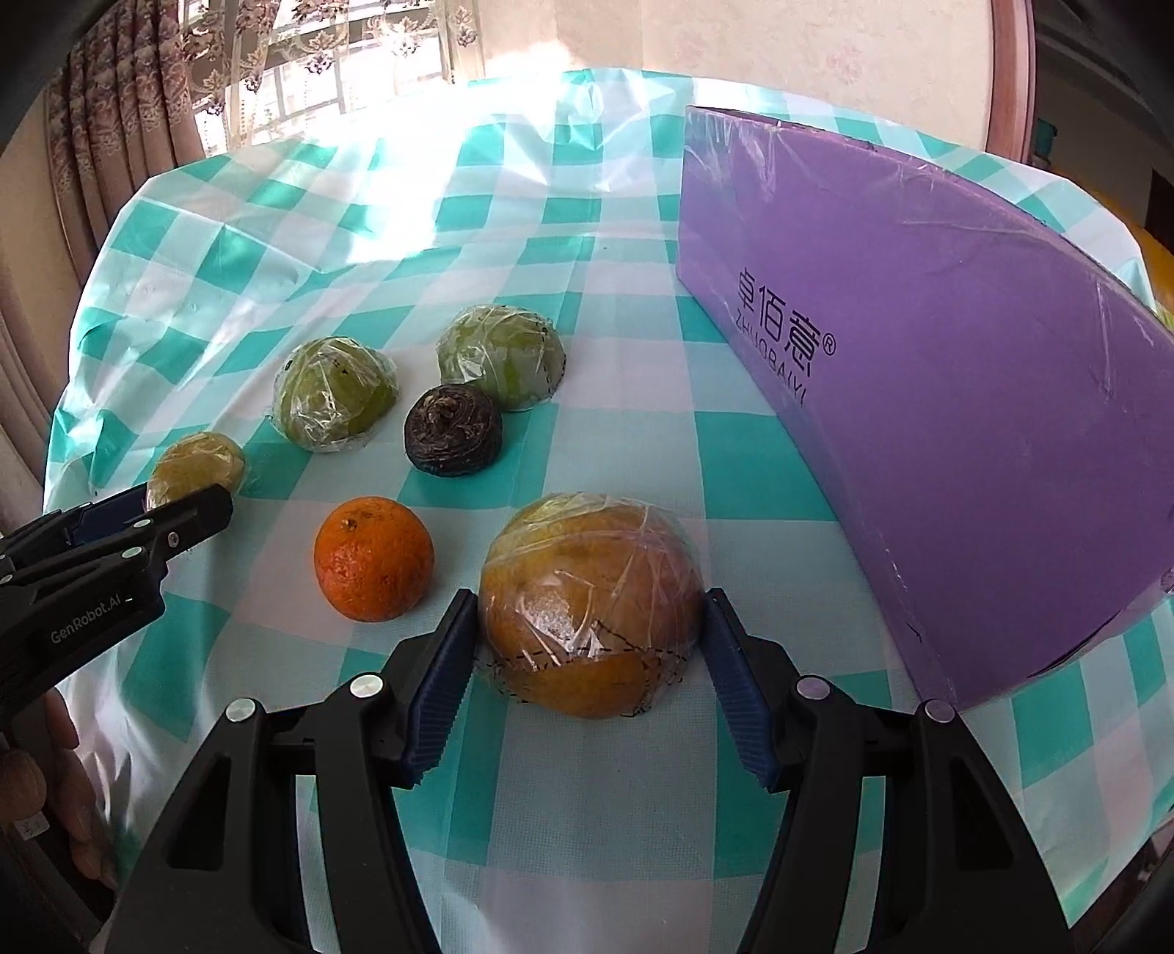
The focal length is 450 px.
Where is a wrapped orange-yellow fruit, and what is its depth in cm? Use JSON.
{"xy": [591, 595], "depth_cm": 9.6}
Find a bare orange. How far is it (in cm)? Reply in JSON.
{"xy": [373, 558], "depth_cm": 11.2}
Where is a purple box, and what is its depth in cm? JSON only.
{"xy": [954, 382], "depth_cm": 7.5}
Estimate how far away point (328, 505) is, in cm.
16.1
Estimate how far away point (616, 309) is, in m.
0.25
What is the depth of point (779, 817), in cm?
8.6
